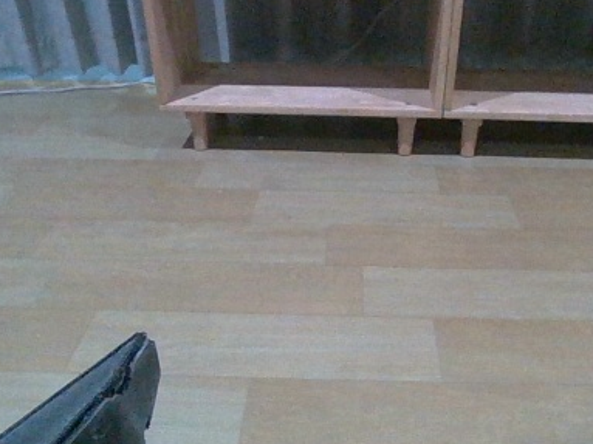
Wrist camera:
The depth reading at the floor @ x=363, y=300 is 36.3 inches.
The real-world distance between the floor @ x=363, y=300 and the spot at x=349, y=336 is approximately 3.1 inches.
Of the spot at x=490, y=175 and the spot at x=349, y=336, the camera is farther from the spot at x=490, y=175.
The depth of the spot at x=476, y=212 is 44.3 inches.
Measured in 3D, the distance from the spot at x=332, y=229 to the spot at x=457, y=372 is 14.8 inches.
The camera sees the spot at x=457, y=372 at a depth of 31.2 inches.
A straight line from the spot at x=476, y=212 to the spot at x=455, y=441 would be 20.7 inches long.
